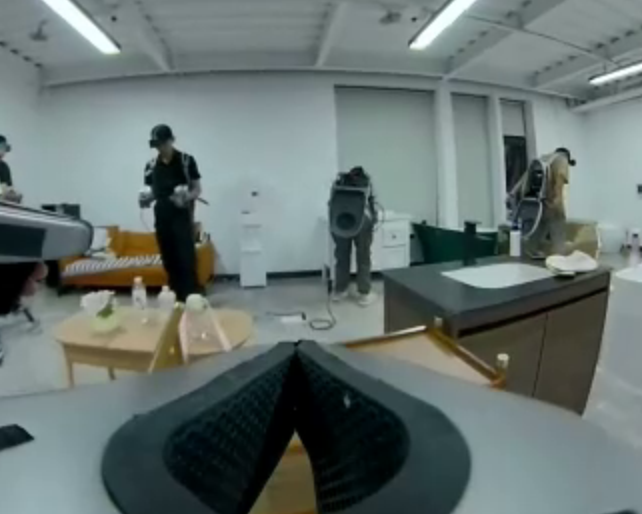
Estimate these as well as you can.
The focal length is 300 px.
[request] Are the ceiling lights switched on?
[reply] Yes, the long ceiling lights are glowing.
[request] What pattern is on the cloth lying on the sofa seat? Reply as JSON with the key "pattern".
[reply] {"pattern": "striped"}
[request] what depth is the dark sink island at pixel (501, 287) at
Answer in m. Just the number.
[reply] 0.92
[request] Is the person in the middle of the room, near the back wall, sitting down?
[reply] No, they are standing.
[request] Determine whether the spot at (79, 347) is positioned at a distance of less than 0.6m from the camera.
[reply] No
